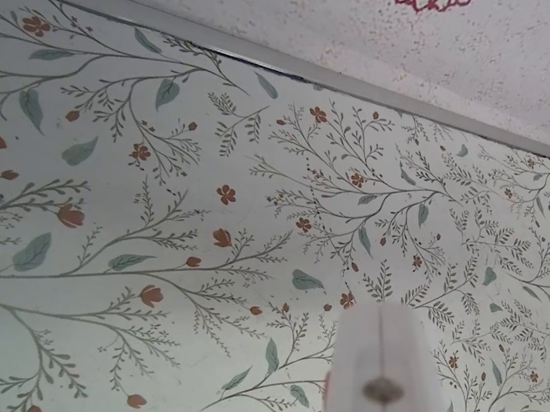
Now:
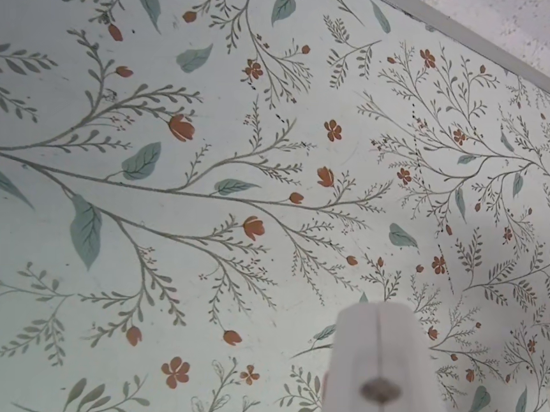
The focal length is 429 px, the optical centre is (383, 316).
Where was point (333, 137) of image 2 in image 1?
[227, 200]
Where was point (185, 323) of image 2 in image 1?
[86, 394]
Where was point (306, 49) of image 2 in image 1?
[193, 126]
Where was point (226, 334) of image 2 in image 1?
[130, 399]
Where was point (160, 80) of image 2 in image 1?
[47, 177]
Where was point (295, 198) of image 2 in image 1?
[192, 262]
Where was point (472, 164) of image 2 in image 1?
[373, 202]
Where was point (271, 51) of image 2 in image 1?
[157, 133]
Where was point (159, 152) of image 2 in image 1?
[49, 242]
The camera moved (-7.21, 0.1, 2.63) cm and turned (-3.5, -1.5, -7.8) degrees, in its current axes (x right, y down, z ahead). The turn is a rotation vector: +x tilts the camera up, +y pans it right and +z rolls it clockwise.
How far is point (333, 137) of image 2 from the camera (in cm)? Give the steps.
Match in image 1: (227, 200)
Lens distortion: small, but non-square pixels can throw off triangulation
Estimated depth: about 35.1 cm
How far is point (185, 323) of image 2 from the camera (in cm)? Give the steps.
Match in image 1: (86, 394)
Lens distortion: small
With the camera's turn undone = (86, 394) rotated by (3.5, 1.5, 7.8) degrees = (98, 327)
Disparity in x = 98 - 185 = -87 px
Pixels from centre = 98 - 383 = -285 px
Depth = (focal length * move right - pixels from centre * move ahead) / disparity = (429 * (-7.21) - (-285) * 2.63) / (-87) = (-3093.09 - (-749.55)) / (-87) = -2343.54 / (-87) = 26.9 cm
